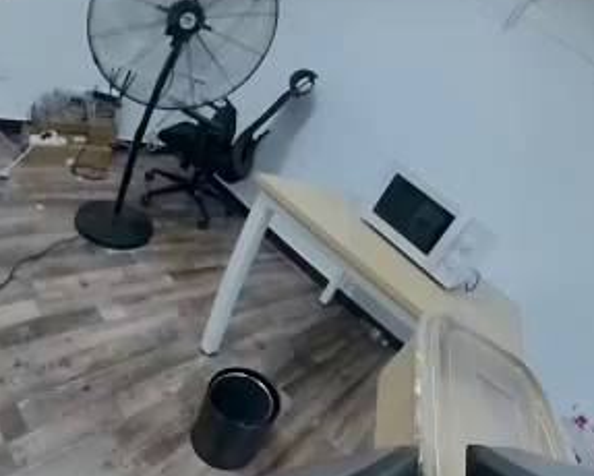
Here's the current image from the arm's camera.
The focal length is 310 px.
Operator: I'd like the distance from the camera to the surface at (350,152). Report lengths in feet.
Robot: It's about 7.0 feet away.
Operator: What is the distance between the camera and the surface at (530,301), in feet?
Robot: 4.6 feet or so.
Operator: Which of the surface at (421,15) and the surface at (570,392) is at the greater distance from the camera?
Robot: The surface at (421,15) is farther.
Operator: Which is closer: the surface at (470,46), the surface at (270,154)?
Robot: The surface at (470,46), it seems.
